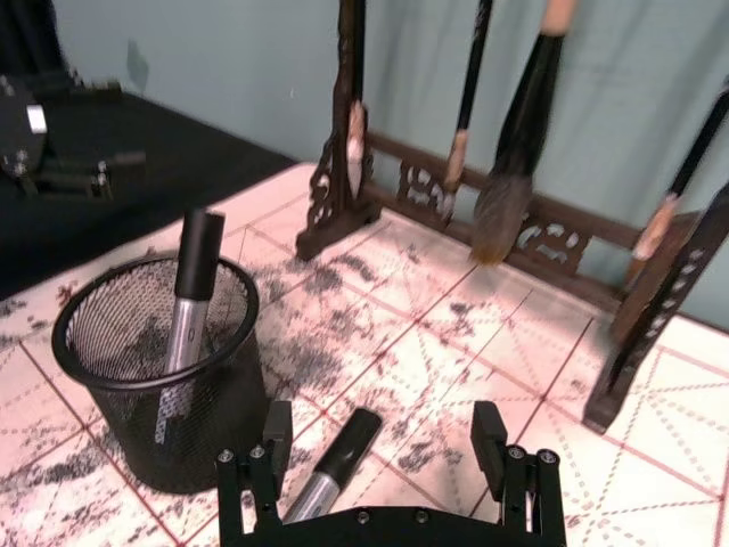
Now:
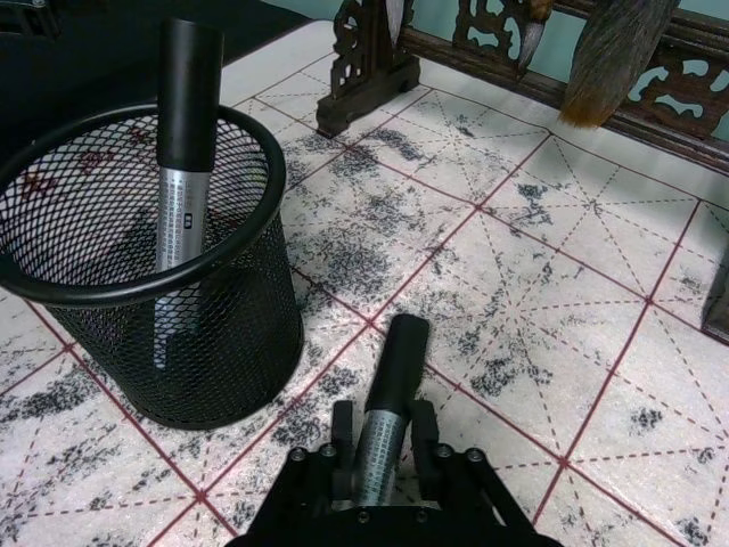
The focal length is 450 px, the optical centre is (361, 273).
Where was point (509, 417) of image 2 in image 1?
[425, 489]
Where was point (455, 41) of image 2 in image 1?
[398, 198]
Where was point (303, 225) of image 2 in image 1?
[278, 332]
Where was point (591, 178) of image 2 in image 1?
[508, 299]
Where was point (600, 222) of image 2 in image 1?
[512, 335]
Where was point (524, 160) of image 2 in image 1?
[457, 283]
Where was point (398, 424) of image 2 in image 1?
[327, 484]
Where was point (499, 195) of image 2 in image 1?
[434, 311]
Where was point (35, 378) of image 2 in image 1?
[58, 452]
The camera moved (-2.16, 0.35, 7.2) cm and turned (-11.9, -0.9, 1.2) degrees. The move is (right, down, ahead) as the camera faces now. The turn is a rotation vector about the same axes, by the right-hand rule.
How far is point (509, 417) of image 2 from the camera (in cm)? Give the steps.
In image 1: (425, 489)
Lens distortion: small
With the camera's turn undone = (425, 489) rotated by (11.9, 0.9, -1.2) degrees = (431, 382)
Disparity in x = 431 - 509 = -78 px
Pixels from centre = 431 - 361 = 70 px
Depth = (focal length · move right - pixels from centre · move ahead) / disparity = (450 · (-2.16) - 70 · 7.2) / (-78) = (-972 - 504) / (-78) = -1476 / (-78) = 18.9 cm
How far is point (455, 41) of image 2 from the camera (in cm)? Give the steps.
In image 1: (398, 198)
Lens distortion: small
With the camera's turn undone = (398, 198) rotated by (11.9, 0.9, -1.2) degrees = (405, 96)
Disparity in y = 96 - 41 = 55 px
Pixels from centre = 96 - 273 = -177 px
Depth = (focal length · move down - pixels from centre · move ahead) / disparity = (450 · 0.35 - (-177) · 7.2) / 55 = (157.5 - (-1274.4)) / 55 = 1431.9 / 55 = 26.0 cm
